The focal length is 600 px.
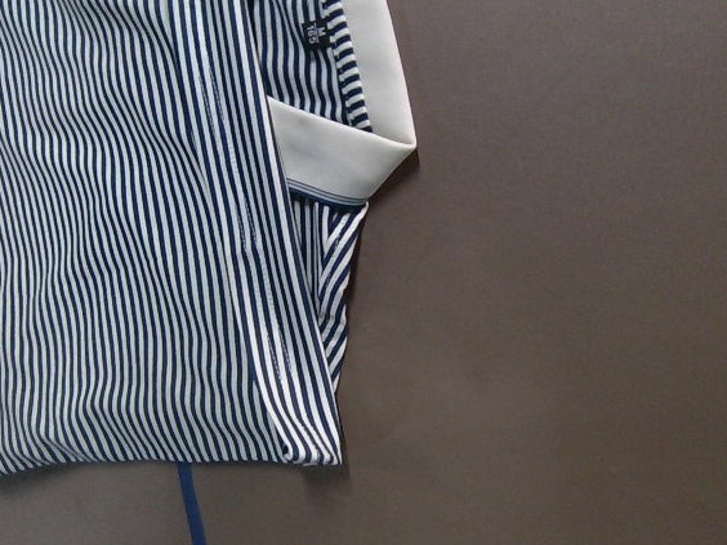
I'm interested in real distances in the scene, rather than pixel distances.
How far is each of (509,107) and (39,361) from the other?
31.2 cm

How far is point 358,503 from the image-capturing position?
0.30 m

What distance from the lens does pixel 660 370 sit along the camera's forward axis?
25.9 cm

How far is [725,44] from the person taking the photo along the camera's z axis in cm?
24.7

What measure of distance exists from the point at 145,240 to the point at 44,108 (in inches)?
4.34

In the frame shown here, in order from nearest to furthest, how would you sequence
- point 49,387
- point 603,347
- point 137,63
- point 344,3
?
point 603,347 < point 344,3 < point 137,63 < point 49,387

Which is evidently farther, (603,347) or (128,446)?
(128,446)

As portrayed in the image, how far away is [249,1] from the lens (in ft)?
1.03

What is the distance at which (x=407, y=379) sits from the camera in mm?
295

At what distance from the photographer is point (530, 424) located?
0.28 metres

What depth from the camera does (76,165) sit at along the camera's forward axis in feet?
1.16

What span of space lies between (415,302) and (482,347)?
0.126ft

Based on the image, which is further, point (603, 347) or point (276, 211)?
point (276, 211)

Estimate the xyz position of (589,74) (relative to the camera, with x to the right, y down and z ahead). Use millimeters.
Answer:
(99, -87, 264)

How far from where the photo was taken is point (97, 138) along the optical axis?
1.153ft

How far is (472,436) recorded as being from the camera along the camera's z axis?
28.6cm

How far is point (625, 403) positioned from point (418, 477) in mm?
103

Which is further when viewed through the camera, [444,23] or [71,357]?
[71,357]

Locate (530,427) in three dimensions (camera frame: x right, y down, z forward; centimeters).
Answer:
(7.7, 7.2, 27.7)

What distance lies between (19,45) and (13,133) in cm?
5.4

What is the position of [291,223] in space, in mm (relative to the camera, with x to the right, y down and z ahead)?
(-36, -25, 302)

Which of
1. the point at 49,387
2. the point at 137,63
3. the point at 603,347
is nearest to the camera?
the point at 603,347

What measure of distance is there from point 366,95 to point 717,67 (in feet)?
0.49
